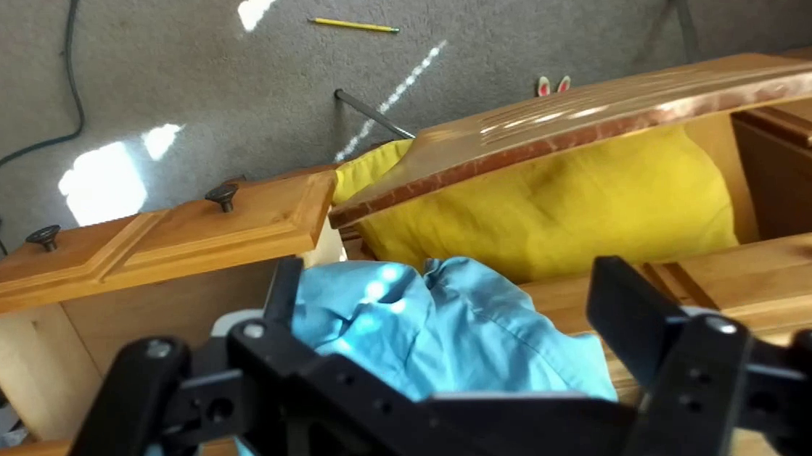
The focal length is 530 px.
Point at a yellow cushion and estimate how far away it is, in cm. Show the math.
Position in the image: (623, 197)
Opposite edges: (376, 255), (723, 181)
Size in the image = sqrt((723 - 376)**2 + (255 - 181)**2) = 355 px
True size ~ 38.5 cm
Depth = focal length * true size / size in the image = 530 * 38.5 / 355 = 57.5 cm
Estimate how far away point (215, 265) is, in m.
0.406
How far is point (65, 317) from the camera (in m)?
0.604
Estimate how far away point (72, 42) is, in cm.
109.5
